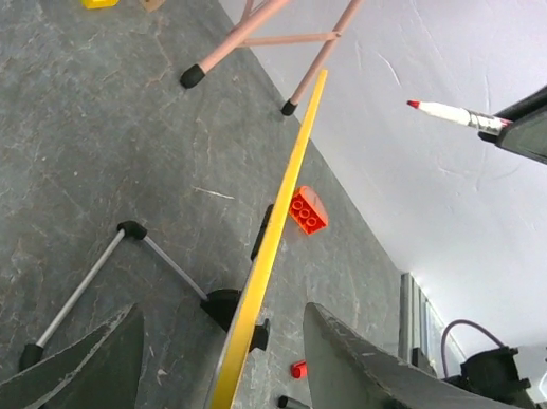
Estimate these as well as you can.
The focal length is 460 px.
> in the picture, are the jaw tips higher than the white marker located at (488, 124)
No
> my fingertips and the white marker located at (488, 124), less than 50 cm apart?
Yes
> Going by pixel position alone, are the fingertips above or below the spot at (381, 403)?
Above
